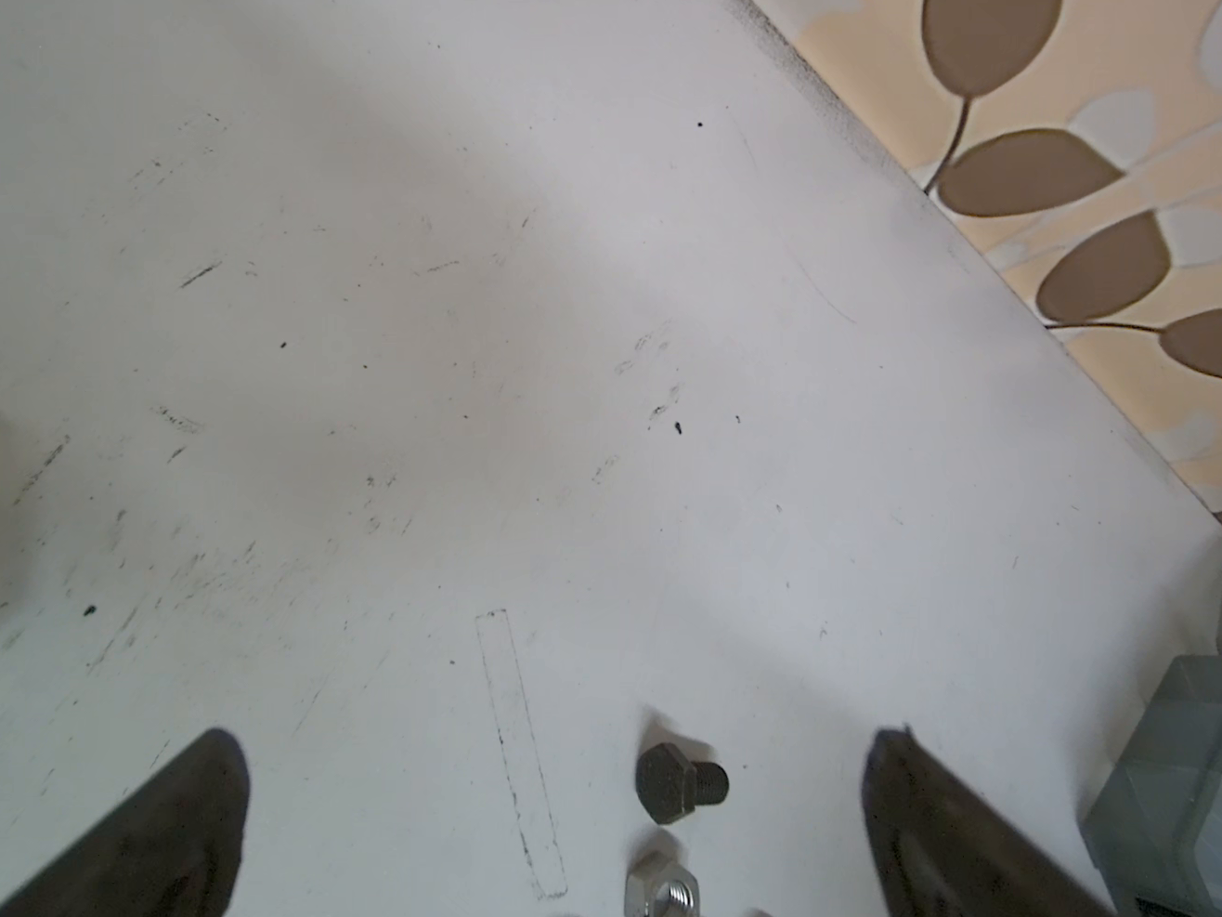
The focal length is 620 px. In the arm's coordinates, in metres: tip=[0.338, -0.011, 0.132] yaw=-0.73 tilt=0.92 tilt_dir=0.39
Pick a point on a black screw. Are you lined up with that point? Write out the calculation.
Black screw: at (677, 783)
Going straight down, the gripper lands at: (360, 706)
Error right in the image ≈ 0.108 m
Error up in the image ≈ -0.028 m
Image right, in the arm's axes = (cos(yaw), sin(yaw)) = (cos(-0.73), sin(-0.73)) = (0.745, -0.667)
Image up, in the arm's axes = (-sin(yaw), cos(yaw)) = (0.667, 0.745)
Move = error right × image right + error up × image up = 0.108 × (0.745, -0.667) + (-0.028) × (0.667, 0.745) = (0.062, -0.093) m
Goal = tip + move = (0.338, -0.011) + (0.062, -0.093) = (0.400, -0.104) m
Length of the move = √(0.062² + (-0.093)²) = 0.112 m
Lined up (within 0.02 m)? 0.112 ≥ 0.02, so no
